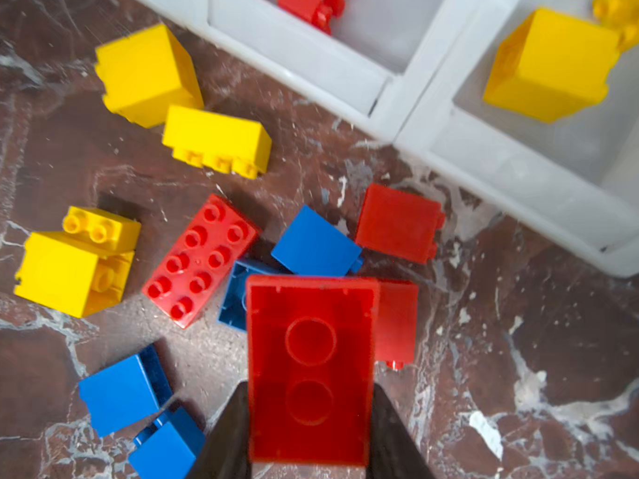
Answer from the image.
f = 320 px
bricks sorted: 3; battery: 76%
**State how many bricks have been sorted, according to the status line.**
3 bricks have been sorted.

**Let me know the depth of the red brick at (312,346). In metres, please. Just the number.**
0.079

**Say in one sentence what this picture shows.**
A gripper holds a toy brick above a dark marbled surface scattered with red, yellow and blue bricks, next to white trays.

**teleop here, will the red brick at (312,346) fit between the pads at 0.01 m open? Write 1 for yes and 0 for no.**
0

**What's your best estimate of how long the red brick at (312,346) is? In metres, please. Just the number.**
0.046

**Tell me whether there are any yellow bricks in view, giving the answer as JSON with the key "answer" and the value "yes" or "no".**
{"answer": "yes"}

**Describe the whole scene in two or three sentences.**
Red, yellow and blue toy bricks lie loose on a dark brown, marbled surface with pale veins. A red brick is held up close to the camera between dark gripper fingers at the bottom. At the top and right are white compartments with a few red and yellow bricks inside.

